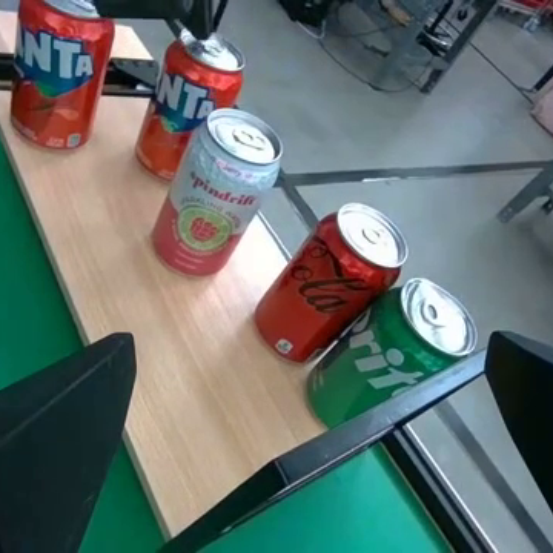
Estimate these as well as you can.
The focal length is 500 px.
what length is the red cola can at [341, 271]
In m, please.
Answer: 0.128 meters.
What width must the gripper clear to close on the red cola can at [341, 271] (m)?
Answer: 0.058 meters.
